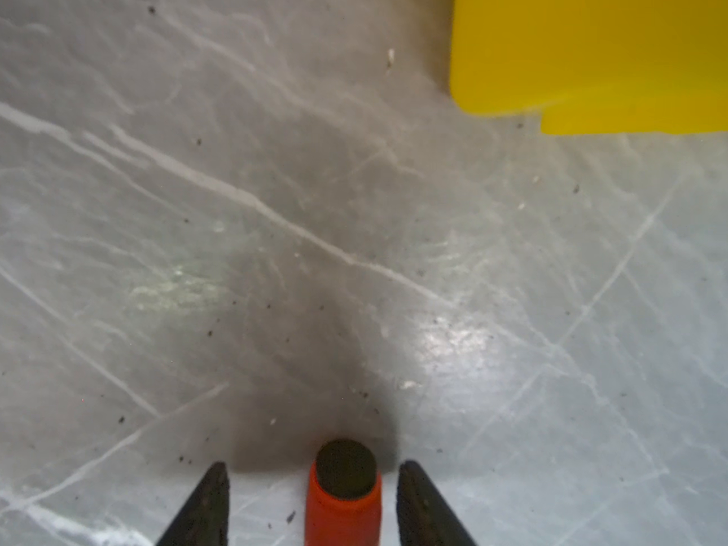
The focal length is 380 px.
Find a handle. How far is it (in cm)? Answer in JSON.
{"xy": [341, 534], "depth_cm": 9.1}
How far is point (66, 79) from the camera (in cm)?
7.9
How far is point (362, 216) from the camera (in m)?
0.086
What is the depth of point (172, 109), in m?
0.080
